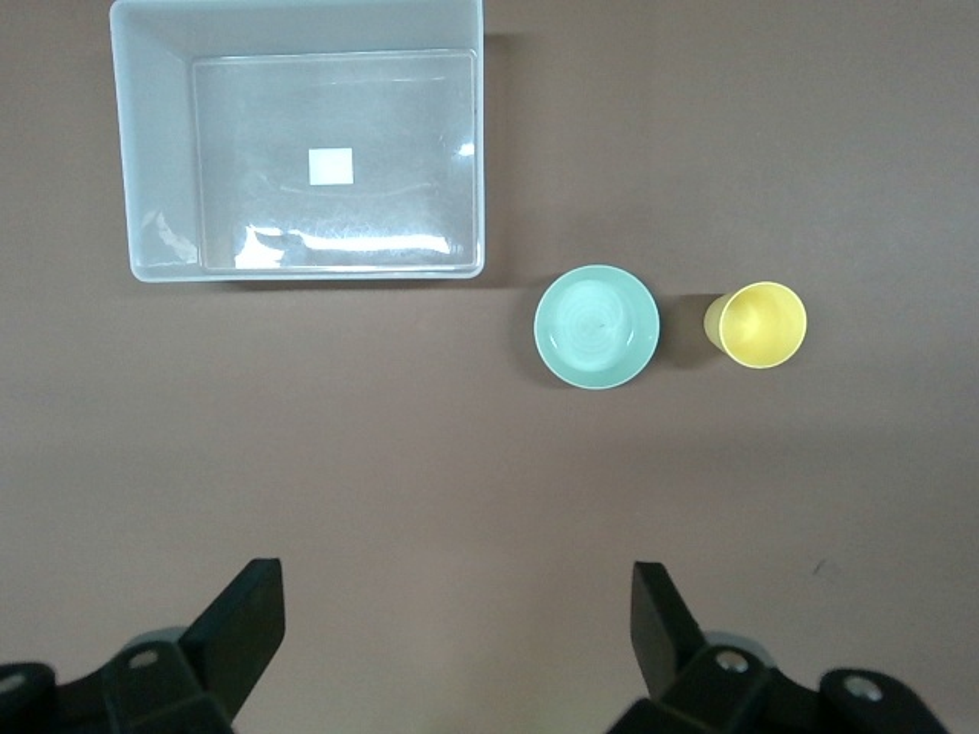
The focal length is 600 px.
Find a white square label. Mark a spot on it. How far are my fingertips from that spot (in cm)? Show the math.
Where the fingertips would meet: at (457, 597), depth ≈ 16.4 cm
White square label: at (331, 164), depth ≈ 60.4 cm
Forward = object depth − fingertip depth = 60.4 − 16.4 = 44.0 cm
Right of the fingertips ≈ -15.6 cm
Down from the fingertips ≈ -27.6 cm
Distance = √(forward² + right² + down²) = √(44.0² + (-15.6)² + (-27.6)²) = 54.2 cm
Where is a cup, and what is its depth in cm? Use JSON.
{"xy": [756, 324], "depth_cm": 59.2}
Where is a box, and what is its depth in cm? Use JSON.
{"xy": [300, 136], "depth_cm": 60.2}
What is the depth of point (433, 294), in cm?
61.6
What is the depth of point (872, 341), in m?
0.602
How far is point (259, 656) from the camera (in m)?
0.137
